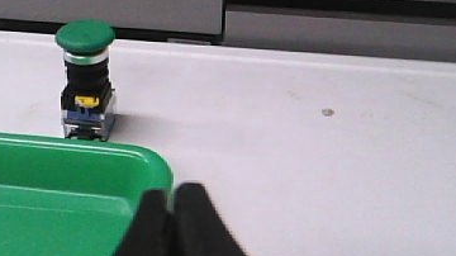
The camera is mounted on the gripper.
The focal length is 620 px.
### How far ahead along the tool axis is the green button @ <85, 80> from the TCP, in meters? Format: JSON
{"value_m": 0.28}

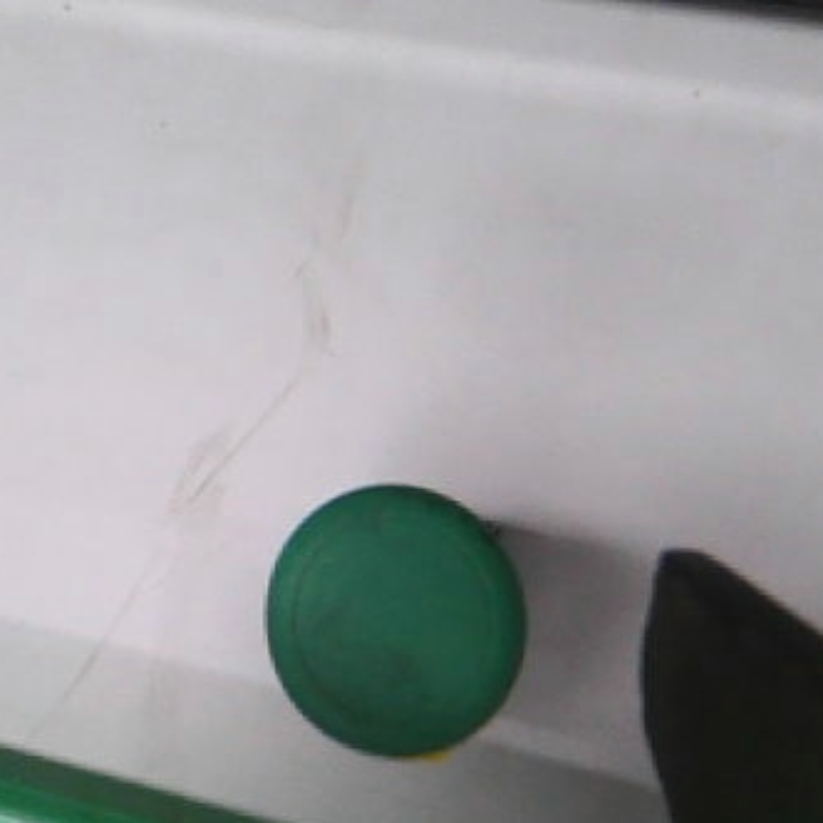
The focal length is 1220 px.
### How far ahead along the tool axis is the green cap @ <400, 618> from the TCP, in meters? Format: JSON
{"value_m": 0.05}

